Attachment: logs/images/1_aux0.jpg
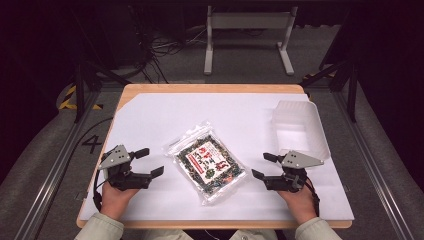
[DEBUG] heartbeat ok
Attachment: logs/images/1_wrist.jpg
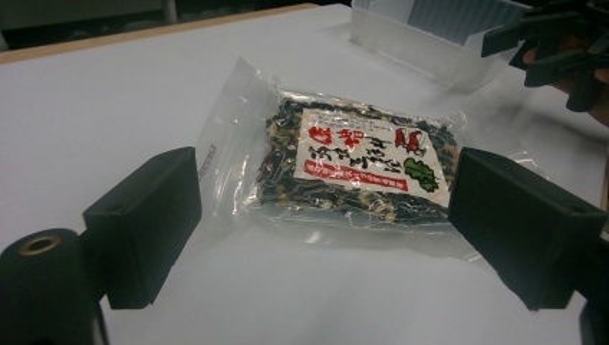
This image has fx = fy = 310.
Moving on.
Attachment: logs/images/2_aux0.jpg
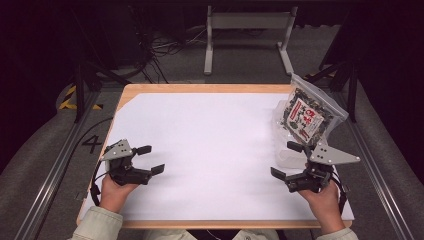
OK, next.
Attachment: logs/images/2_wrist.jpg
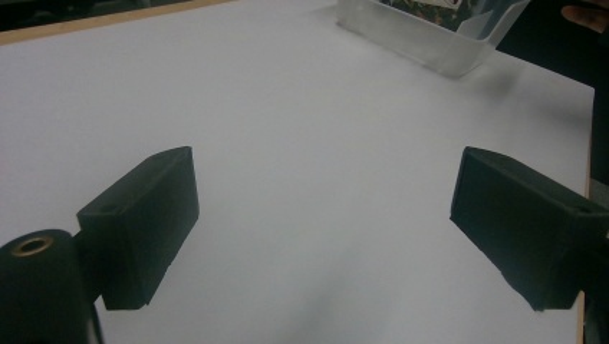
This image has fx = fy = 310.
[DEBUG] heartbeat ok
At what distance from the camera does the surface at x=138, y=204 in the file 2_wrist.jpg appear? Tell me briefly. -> About 68 mm from the camera.
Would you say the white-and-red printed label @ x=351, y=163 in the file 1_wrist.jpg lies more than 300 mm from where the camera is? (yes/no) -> no
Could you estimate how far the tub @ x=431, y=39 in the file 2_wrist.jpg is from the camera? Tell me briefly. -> 400 mm.
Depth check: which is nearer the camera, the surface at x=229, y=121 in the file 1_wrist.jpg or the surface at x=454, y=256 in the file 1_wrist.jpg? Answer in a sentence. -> That would be the surface at x=454, y=256 in the file 1_wrist.jpg.
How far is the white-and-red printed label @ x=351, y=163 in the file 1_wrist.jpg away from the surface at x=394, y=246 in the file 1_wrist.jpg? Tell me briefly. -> 69 mm
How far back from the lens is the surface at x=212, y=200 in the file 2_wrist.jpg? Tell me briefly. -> Somewhere near 209 mm.
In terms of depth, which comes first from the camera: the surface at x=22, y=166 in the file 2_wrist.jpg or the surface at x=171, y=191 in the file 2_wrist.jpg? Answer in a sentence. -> The surface at x=171, y=191 in the file 2_wrist.jpg is closest.
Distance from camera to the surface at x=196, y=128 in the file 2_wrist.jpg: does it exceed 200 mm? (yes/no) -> yes
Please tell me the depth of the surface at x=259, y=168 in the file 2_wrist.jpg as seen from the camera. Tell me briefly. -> Looks like 238 mm.
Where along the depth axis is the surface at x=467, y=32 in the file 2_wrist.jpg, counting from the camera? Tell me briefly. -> 401 mm, roughly.
